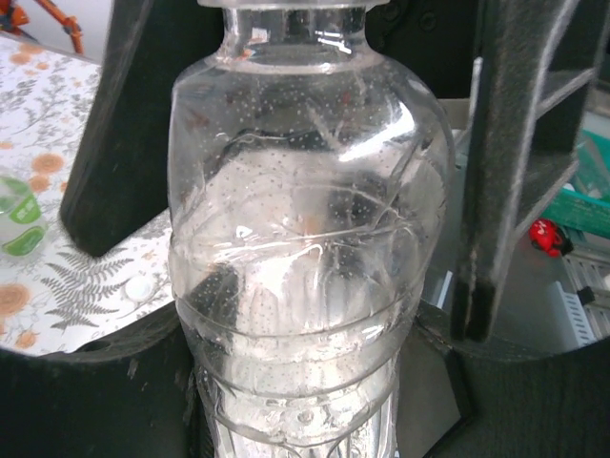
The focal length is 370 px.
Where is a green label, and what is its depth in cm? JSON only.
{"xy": [26, 212], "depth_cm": 41.3}
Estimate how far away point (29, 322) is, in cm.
42.4
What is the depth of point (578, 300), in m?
0.672
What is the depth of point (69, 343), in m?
0.423
